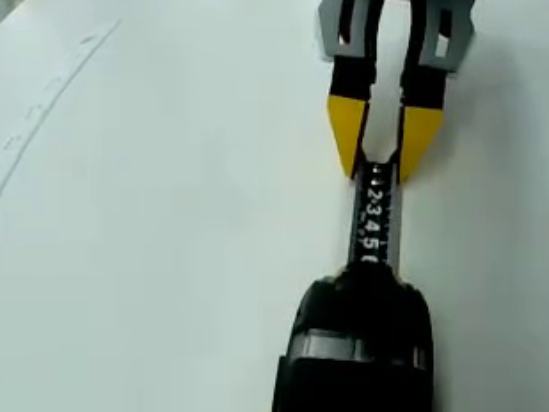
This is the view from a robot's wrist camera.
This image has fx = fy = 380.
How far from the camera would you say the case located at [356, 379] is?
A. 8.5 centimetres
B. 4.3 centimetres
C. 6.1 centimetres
A

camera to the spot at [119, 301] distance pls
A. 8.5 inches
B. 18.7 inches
A

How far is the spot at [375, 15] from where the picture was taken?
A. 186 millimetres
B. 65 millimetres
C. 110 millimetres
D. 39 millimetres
A

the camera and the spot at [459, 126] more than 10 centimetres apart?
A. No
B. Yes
B

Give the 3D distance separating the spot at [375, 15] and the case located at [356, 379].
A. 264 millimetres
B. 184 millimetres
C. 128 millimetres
B

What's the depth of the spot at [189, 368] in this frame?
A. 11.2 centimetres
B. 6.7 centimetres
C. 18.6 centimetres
C

